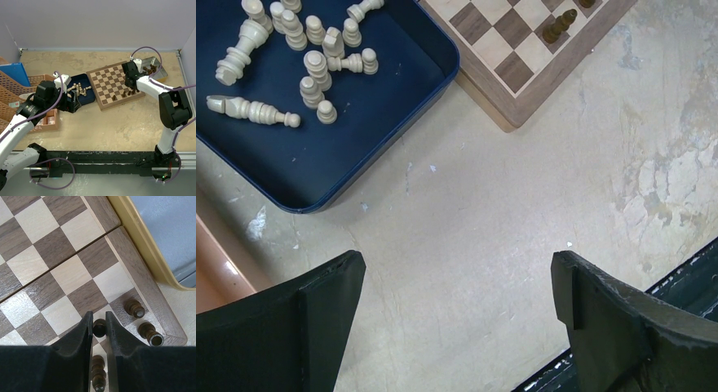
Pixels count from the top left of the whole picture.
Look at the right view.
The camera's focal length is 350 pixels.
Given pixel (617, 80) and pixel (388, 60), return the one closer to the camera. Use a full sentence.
From the camera's viewpoint, the closer of pixel (617, 80) and pixel (388, 60) is pixel (388, 60).

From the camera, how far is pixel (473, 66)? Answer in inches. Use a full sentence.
Judging by eye, pixel (473, 66) is 12.7 inches from the camera.

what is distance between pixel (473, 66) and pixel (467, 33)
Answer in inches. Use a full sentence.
Taking depth into account, pixel (473, 66) and pixel (467, 33) are 1.2 inches apart.

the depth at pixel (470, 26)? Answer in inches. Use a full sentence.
Relative to the camera, pixel (470, 26) sits at a depth of 12.7 inches.

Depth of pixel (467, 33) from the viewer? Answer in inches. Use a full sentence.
Pixel (467, 33) is at a depth of 12.7 inches.

